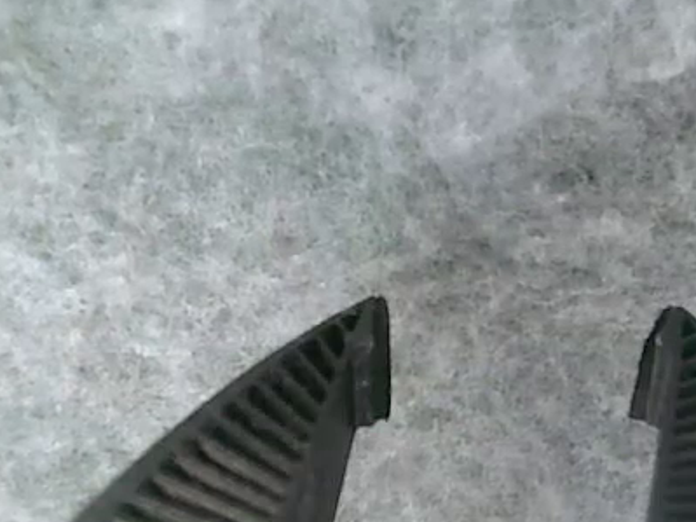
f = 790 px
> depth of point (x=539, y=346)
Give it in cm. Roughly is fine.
Maybe 14 centimetres.
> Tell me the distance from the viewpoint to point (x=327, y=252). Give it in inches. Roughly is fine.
Estimated at 6 inches.
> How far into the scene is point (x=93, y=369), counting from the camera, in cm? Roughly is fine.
Around 15 centimetres.
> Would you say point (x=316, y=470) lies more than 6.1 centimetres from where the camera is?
Yes
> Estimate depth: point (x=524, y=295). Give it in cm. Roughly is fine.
I'd say 14 centimetres.
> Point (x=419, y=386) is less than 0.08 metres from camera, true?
No
